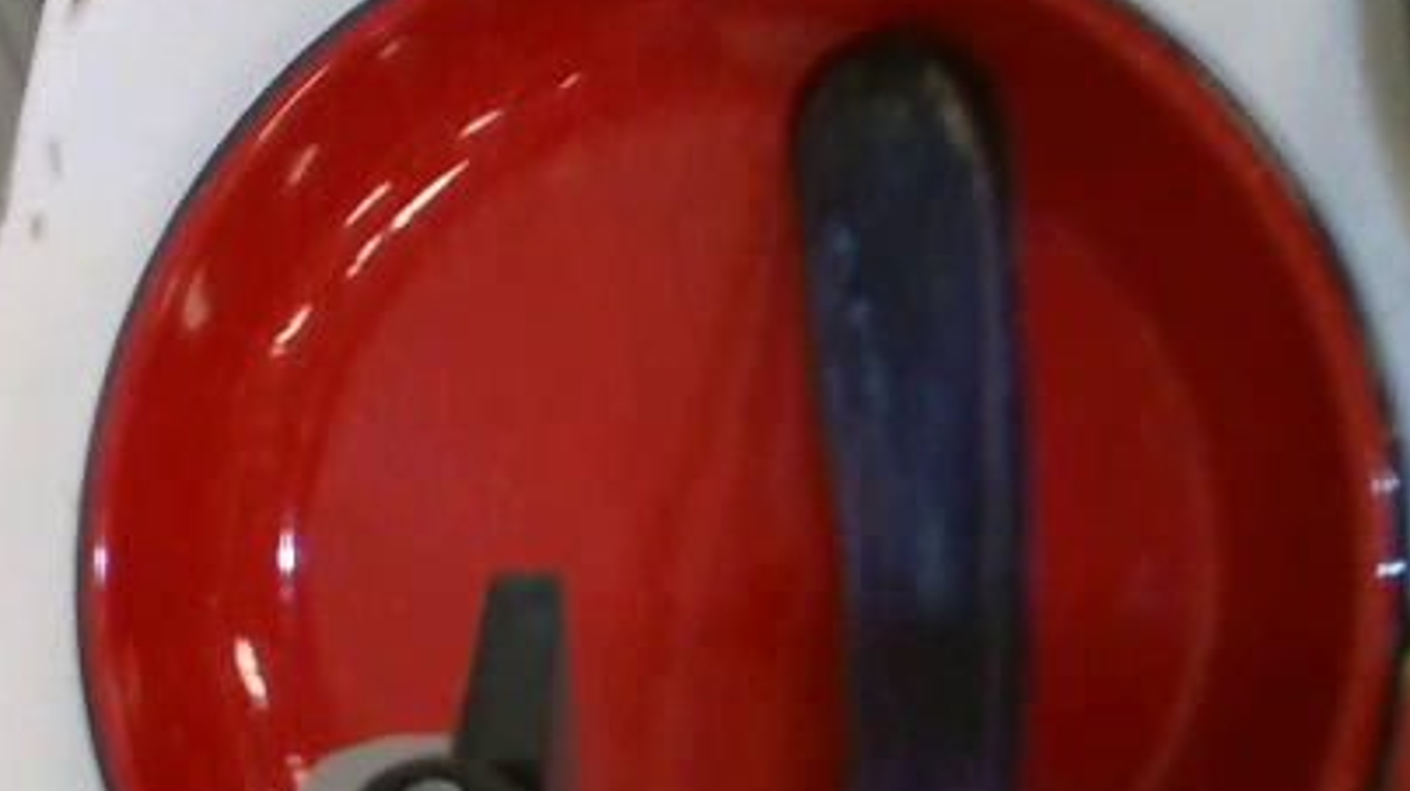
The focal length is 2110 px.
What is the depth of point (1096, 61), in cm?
37.6
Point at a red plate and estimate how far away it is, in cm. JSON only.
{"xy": [463, 327], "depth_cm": 43.1}
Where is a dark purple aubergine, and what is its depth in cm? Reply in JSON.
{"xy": [897, 131], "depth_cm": 37.1}
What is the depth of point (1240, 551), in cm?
37.6
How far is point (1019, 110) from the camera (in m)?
0.391
